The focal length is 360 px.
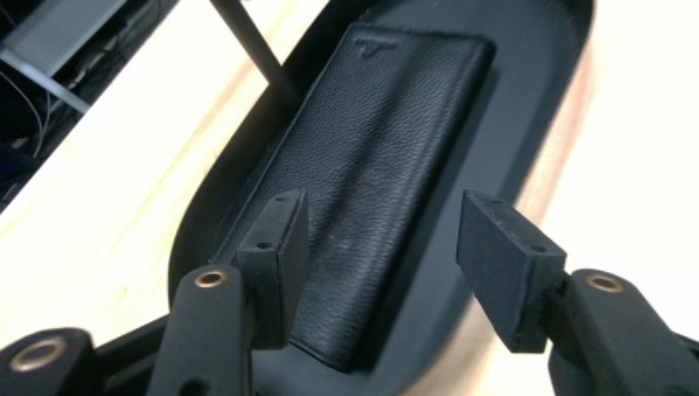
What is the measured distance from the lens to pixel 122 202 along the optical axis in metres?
0.262

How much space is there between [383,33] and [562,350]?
20.5 cm

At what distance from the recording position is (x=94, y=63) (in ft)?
4.708

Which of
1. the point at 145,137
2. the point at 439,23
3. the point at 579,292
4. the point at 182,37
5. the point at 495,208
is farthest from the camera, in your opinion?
the point at 182,37

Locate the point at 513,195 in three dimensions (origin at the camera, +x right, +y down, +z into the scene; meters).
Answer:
(0.081, -0.001, 0.176)

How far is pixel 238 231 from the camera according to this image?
21.3cm

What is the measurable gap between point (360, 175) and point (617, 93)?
0.139 meters

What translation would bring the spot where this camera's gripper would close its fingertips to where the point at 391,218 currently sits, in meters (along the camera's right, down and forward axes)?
(0.010, 0.002, 0.057)

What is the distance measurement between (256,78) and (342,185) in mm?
140

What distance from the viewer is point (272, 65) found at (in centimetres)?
20.0

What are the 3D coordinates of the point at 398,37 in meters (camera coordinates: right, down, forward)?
(0.029, -0.099, 0.218)

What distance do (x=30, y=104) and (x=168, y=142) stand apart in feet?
5.043

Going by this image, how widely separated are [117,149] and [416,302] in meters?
0.267

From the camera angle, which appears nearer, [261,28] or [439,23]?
[439,23]

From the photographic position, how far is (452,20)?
0.772ft

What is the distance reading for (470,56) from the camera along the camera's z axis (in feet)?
0.648

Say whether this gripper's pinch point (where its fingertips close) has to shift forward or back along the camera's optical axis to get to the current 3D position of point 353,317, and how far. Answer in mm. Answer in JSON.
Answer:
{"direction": "forward", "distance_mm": 44}

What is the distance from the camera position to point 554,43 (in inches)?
8.07

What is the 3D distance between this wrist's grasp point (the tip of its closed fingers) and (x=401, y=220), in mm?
59

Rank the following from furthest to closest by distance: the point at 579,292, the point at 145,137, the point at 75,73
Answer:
1. the point at 75,73
2. the point at 145,137
3. the point at 579,292

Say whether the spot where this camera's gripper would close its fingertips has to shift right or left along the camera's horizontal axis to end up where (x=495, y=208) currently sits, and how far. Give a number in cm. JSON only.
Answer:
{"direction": "right", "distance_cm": 2.8}

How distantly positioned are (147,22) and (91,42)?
0.781 feet

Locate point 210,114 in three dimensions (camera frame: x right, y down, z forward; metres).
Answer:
(-0.107, -0.064, 0.273)

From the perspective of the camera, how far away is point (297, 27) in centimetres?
28.6

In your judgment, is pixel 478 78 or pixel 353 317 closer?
pixel 353 317

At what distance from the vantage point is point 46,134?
1403 mm
